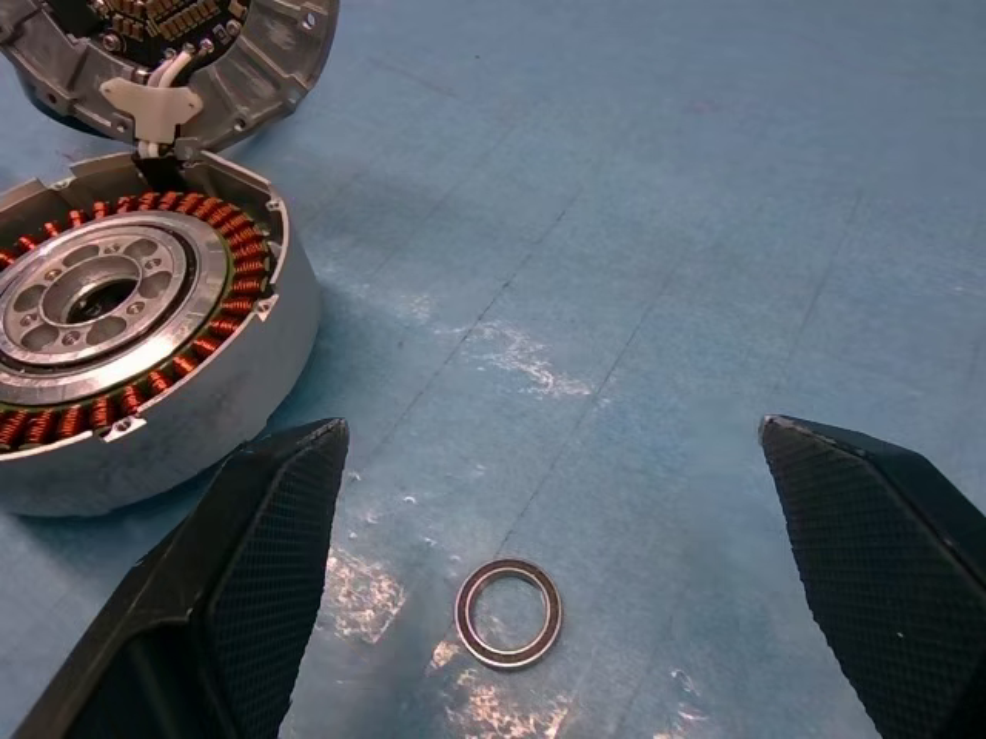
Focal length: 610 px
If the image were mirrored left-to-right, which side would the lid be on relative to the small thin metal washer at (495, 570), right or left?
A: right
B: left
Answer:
A
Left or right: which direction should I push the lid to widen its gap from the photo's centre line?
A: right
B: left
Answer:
B
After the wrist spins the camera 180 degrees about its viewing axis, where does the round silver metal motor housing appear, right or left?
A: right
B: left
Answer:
A
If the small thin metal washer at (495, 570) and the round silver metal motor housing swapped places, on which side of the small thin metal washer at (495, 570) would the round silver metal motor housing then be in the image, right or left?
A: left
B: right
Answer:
B
